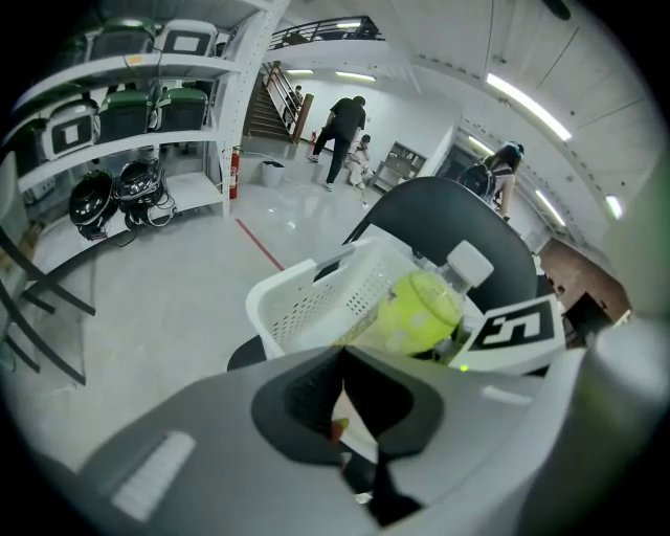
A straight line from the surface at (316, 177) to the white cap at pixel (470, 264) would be 263.3cm long.
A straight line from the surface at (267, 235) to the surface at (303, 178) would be 144.8cm long.
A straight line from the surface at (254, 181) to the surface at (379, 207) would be 182.3cm long.
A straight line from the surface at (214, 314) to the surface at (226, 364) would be 23.6cm long.
